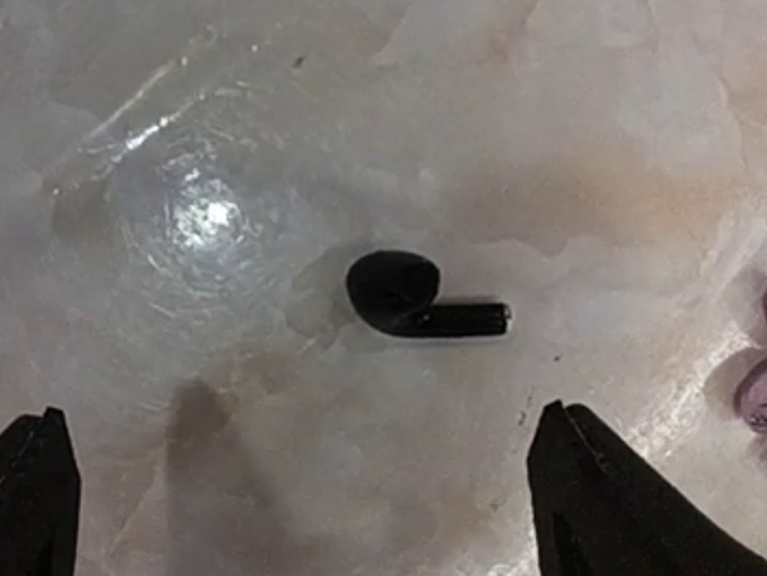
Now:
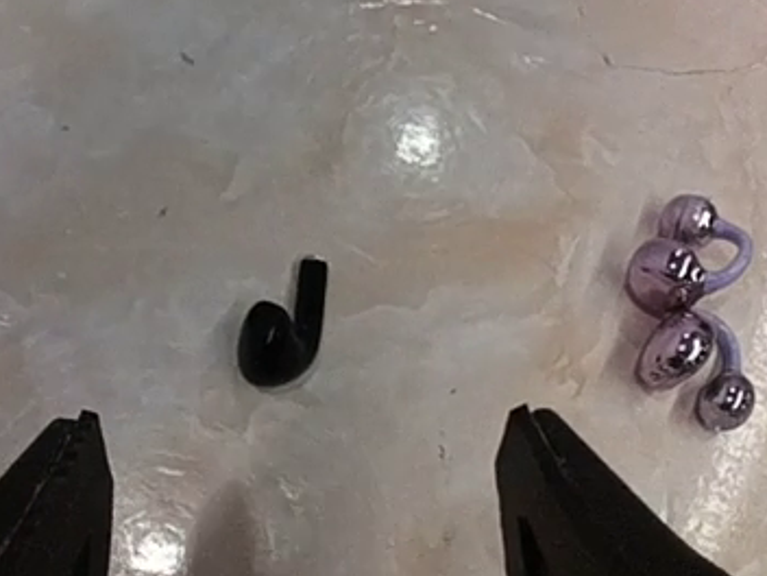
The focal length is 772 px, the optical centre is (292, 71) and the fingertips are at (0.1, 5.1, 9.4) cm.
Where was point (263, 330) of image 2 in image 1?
[374, 272]
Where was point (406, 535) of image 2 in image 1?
[458, 490]
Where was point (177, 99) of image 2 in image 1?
out of view
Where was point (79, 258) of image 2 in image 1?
[191, 96]
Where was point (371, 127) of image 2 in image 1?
[563, 17]
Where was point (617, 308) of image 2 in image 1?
[748, 317]
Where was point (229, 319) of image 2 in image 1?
[345, 217]
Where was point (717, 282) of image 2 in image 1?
out of view
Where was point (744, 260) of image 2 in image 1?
out of view
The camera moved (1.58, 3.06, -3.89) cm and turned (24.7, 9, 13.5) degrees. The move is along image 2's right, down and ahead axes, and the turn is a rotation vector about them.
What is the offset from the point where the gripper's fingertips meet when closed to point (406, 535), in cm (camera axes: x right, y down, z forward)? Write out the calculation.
In image 1: (458, 490)
Lens distortion: large, but it has little effect on this depth
Corrected for the turn = (458, 490) rotated by (-24.7, -9, -13.5) degrees = (554, 994)
Shift in y = 994 − 535 = 459 px
Pixels from centre = 994 − 71 = 923 px
Depth = (focal length × move down − pixels from centre × move ahead) ÷ shift = (772 × 3.06 − 923 × (-3.89)) ÷ 459 = (2362.32 − (-3590.47)) ÷ 459 = 5952.79 ÷ 459 = 13.0 cm
Right of the camera ≈ 2.2 cm
Down from the camera ≈ 9.0 cm
Offset = (right, down, depth) − fingertips = (2.2, 9.0, 13.0) − (0.1, 5.1, 9.4) = (2.1, 3.9, 3.6) cm
Would the fingertips close on that exact spot? no
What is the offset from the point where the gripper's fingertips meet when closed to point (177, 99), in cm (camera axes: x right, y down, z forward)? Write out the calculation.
In image 1: out of view, so can't triangulate
Depth ≈ 19.6 cm
Right of the camera = (x − centre x) × depth ÷ focal length = (177 − 292) × 19.6 ÷ 772 = -2.9 cm
Down from the camera = (y − centre y) × depth ÷ focal length = (99 − 71) × 19.6 ÷ 772 = 0.7 cm
Offset = (right, down, depth) − fingertips = (-2.9, 0.7, 19.6) − (0.1, 5.1, 9.4) = (-3.0, -4.4, 10.2) cm
Would the fingertips close on that exact spot? no
